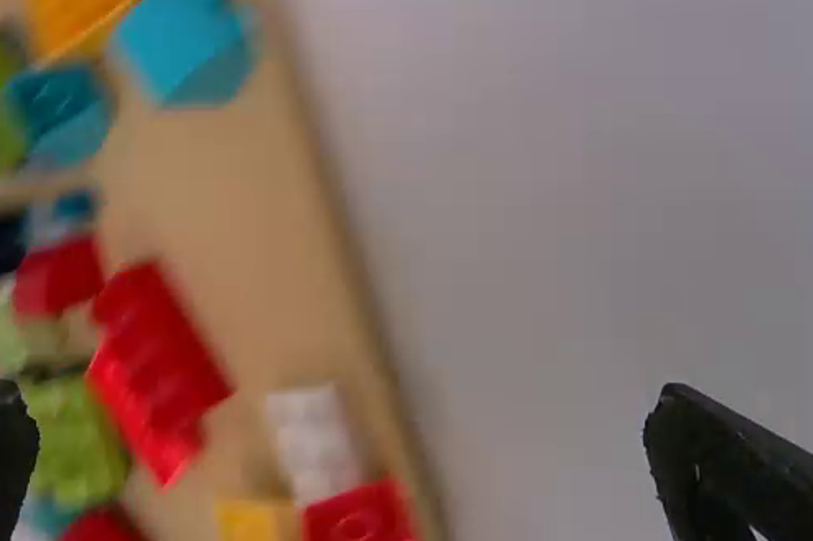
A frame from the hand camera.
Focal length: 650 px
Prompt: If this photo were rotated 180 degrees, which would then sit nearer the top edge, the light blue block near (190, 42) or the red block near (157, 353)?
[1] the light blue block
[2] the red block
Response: [2]

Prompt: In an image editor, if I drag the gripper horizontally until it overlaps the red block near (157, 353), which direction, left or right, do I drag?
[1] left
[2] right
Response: [1]

